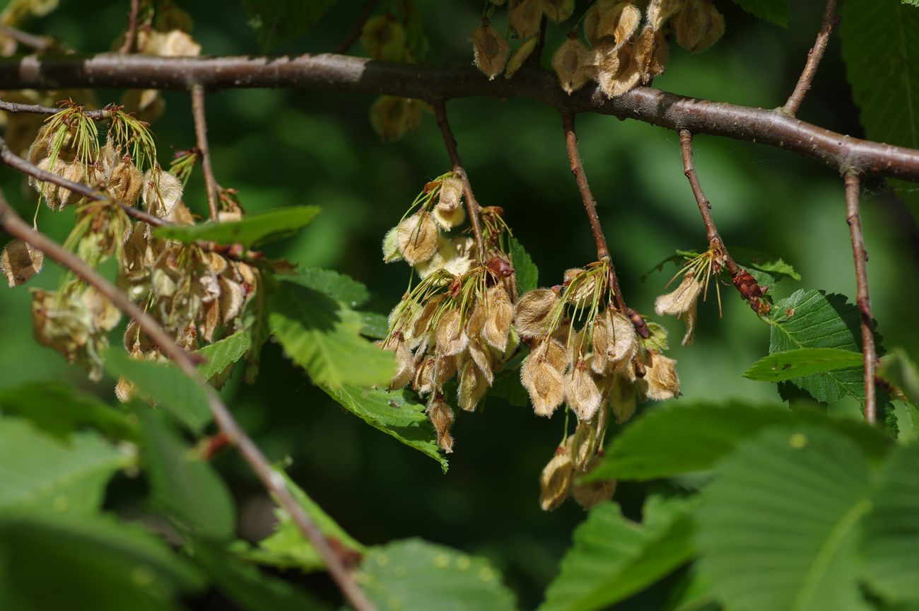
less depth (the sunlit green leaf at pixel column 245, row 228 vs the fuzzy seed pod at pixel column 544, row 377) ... the sunlit green leaf
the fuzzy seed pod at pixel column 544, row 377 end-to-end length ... 0.6 in
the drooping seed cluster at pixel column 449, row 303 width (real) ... 1.0 in
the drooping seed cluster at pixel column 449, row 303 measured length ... 2.2 in
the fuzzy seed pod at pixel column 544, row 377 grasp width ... 0.3 in
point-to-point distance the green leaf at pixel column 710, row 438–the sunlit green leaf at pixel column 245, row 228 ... 3.2 in
